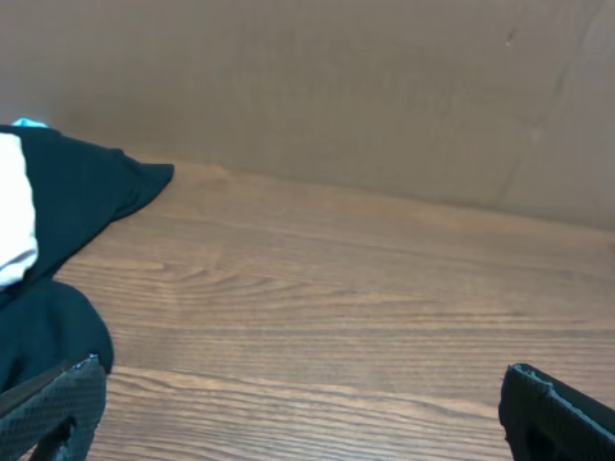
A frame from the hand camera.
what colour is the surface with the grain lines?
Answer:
brown
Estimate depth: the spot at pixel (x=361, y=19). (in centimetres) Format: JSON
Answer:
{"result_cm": 49.3}
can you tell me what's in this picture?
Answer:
a mostly empty wood-grain surface in front of a plain wall, with some dark fabric and something white at the left and black gripper tips in the bottom corners.
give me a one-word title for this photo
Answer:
tabletop
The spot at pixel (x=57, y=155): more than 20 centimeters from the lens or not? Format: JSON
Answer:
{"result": true}
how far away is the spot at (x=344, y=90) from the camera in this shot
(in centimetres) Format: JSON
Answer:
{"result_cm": 54.1}
